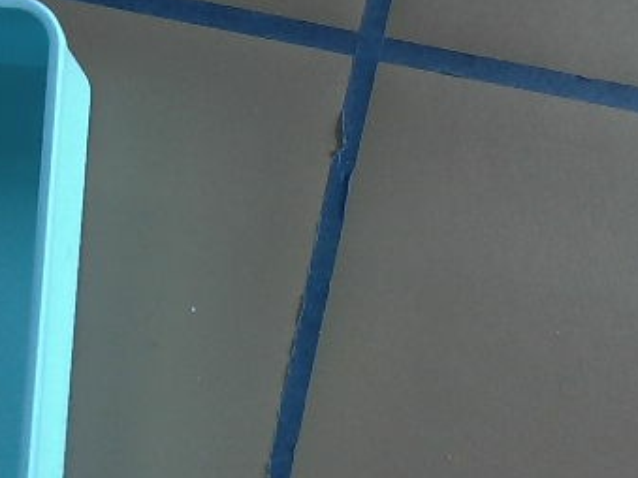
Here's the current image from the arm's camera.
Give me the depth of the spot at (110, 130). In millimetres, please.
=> Approximately 353 millimetres
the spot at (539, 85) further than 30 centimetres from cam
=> Yes
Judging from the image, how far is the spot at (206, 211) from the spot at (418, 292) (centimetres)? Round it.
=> Approximately 9 centimetres
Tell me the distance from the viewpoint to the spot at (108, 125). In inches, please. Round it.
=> Approximately 14 inches
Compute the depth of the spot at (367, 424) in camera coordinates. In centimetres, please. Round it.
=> Approximately 37 centimetres
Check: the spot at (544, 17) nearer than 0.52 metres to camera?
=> Yes
